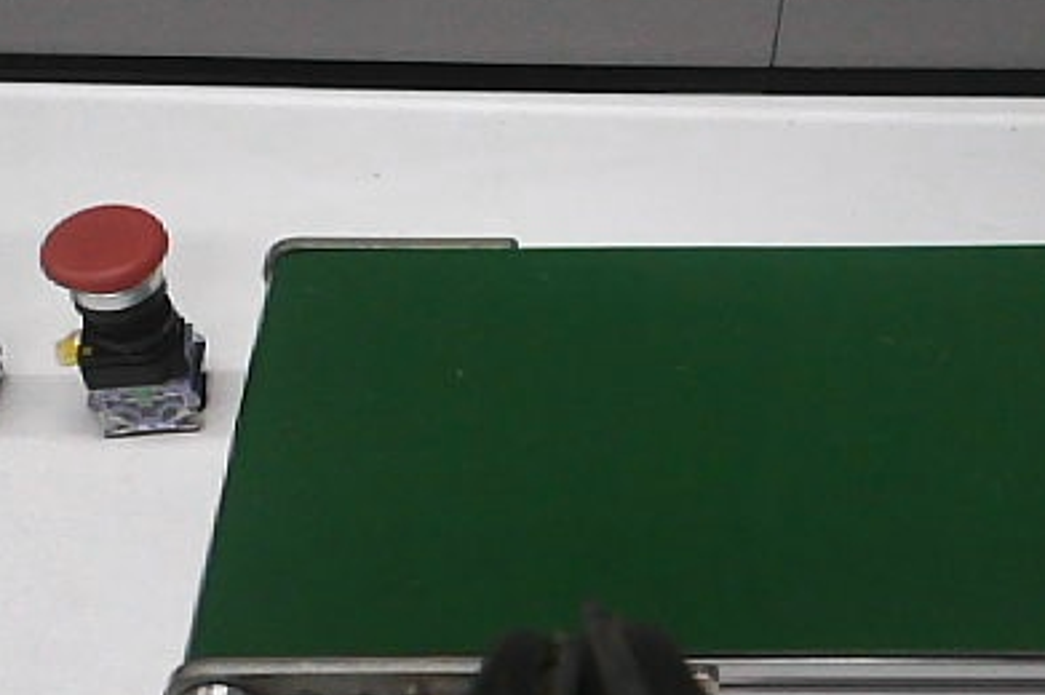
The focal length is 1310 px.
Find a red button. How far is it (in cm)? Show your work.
Location: (108, 247)
Edge pixels: (41, 249), (167, 249)
Size in the image = 167 - 41 = 126 px
Real size: about 3.8 cm
Depth = focal length * real size / size in the image = 1310 * 3.8 / 126 = 39.5 cm
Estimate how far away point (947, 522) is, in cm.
34.5
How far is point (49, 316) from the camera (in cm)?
49.4
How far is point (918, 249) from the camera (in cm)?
41.6
